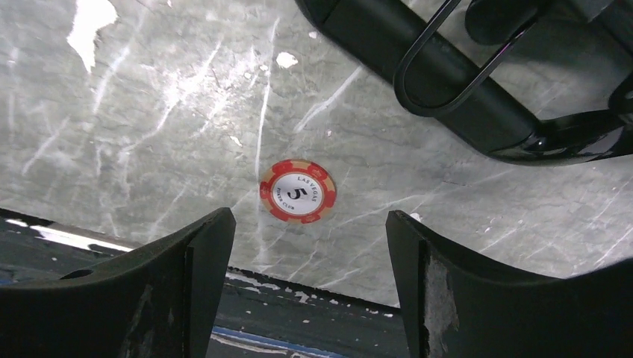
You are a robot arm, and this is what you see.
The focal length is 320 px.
Q1. Tell me if the spot at (584, 48) is nearer to the camera than 6 cm. (Y/N)
A1. N

Q2. Tell me if the spot at (395, 159) is nearer to the camera than 35 cm. (Y/N)
A2. Y

Q3. Tell me if the spot at (54, 183) is nearer to the camera than 30 cm. (Y/N)
A3. Y

Q4. Tell me if the spot at (559, 151) is nearer to the camera than 20 cm. (Y/N)
A4. Y

Q5. Tell me if the spot at (342, 176) is nearer to the camera than 6.7 cm. (Y/N)
A5. N

Q6. Tell me if the spot at (390, 40) is nearer to the camera than 5 cm. (Y/N)
A6. N

Q7. Please give distance of the spot at (375, 105) from the spot at (54, 183). Measure in cm. Digits only.
A7. 17.9

